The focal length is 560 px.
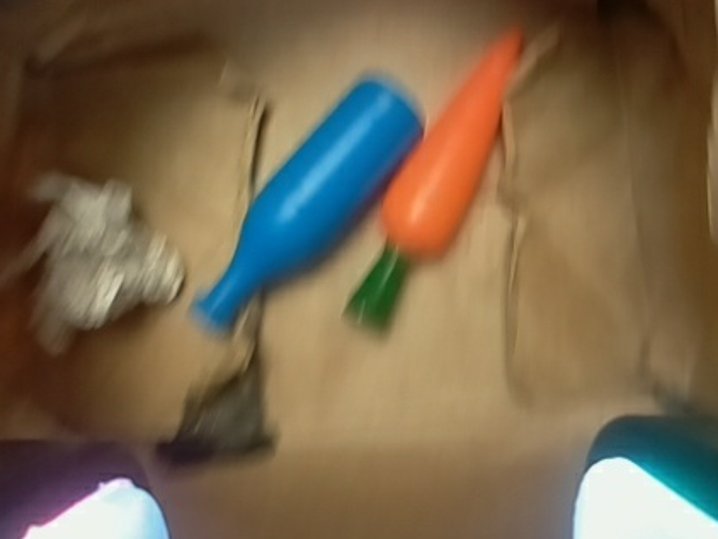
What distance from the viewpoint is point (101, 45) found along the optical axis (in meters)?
0.224

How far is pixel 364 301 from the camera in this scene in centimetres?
21.1

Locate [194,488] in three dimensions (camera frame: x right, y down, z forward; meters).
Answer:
(-0.067, 0.089, 0.223)

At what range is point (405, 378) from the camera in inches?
8.86

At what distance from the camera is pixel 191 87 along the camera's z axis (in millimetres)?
228

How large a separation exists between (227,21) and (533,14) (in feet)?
0.407

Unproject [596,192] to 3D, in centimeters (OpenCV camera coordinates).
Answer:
(9.5, -3.1, 22.5)

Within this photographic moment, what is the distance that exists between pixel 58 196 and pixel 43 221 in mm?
17

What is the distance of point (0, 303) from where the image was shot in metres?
0.194

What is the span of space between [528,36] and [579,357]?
0.425ft

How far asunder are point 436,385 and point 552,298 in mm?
57

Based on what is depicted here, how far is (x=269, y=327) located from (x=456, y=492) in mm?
99

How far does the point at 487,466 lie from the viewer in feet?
0.726

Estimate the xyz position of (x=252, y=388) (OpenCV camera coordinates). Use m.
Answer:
(-0.042, 0.047, 0.222)

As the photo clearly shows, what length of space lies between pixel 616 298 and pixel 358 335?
0.104 metres

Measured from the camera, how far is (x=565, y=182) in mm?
225

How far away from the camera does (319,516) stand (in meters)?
0.221

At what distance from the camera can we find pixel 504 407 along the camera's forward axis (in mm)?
223
